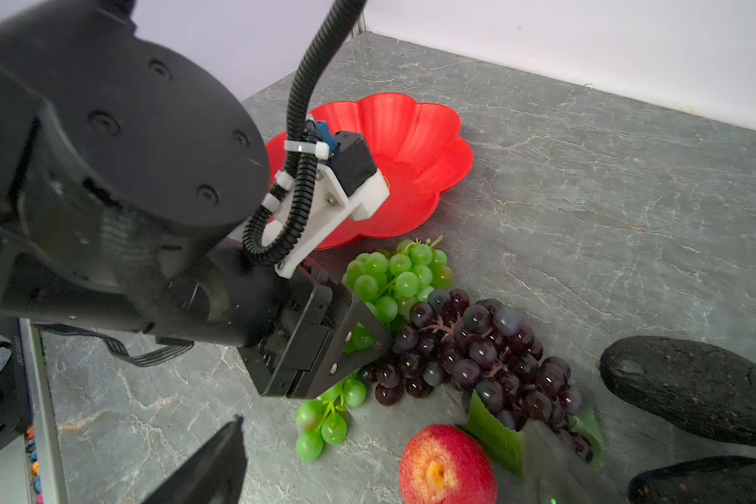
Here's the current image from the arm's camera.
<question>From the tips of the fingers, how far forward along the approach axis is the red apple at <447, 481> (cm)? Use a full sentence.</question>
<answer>Looking down the gripper's axis, the fingertips are behind the red apple at <447, 481> by 4.4cm.</answer>
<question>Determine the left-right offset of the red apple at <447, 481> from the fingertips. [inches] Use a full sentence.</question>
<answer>The lateral shift required before the jaws line up with the red apple at <447, 481> is 1.5in right.</answer>
